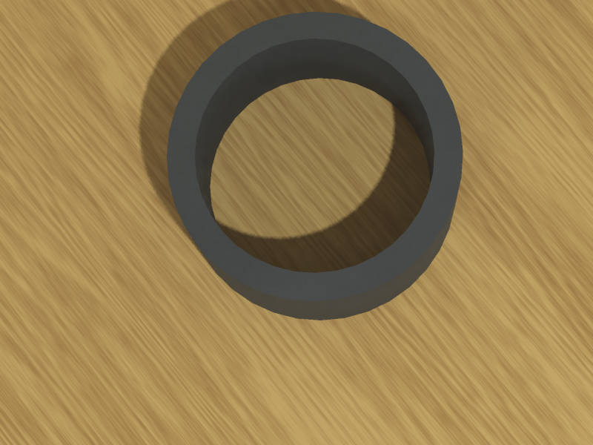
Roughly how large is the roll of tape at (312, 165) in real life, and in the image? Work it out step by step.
Actual size ≈ 10.1 cm
Edges: (276, 312), (350, 16)
Size in pixels = √((350 − 276)² + (312 − 16)²) = 305 px
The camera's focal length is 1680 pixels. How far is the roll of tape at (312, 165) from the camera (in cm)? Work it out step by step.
Distance from the camera = focal length × actual size / size in pixels = 1680 × 10.1 / 305 = 55.6 cm
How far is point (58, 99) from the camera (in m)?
0.590
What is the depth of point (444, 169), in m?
0.529
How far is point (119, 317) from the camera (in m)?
0.575
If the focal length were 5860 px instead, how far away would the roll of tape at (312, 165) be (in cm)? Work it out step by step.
Distance from the camera = focal length × actual size / size in pixels = 5860 × 10.1 / 305 = 194.1 cm
